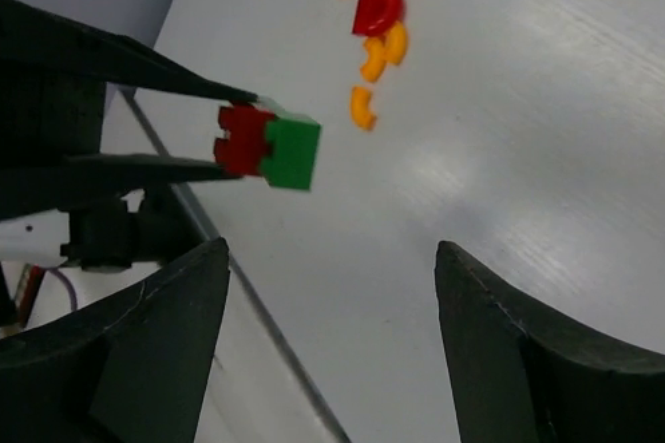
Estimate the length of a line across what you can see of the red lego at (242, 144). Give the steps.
Actual span ≈ 3.3 cm
Endpoints: (239, 175), (248, 104)
Span in pixels = sqrt((248 - 239)^2 + (175 - 104)^2) = 72 px
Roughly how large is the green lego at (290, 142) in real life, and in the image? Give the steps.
Actual span ≈ 3.2 cm
Endpoints: (283, 187), (295, 115)
Span in pixels = sqrt((295 - 283)^2 + (187 - 115)^2) = 73 px
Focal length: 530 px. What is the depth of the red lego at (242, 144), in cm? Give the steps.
Depth = focal length * actual span / span in pixels = 530 * 3.3 / 72 = 24.3 cm
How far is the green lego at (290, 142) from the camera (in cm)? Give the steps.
Depth = focal length * actual span / span in pixels = 530 * 3.2 / 73 = 23.2 cm
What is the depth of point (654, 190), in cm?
31.7
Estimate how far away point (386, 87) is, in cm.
46.6
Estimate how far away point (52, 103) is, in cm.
22.7
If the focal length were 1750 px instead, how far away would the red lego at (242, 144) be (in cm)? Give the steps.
Depth = focal length * actual span / span in pixels = 1750 * 3.3 / 72 = 80.2 cm
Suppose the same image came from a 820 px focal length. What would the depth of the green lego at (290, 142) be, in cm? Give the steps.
Depth = focal length * actual span / span in pixels = 820 * 3.2 / 73 = 35.9 cm
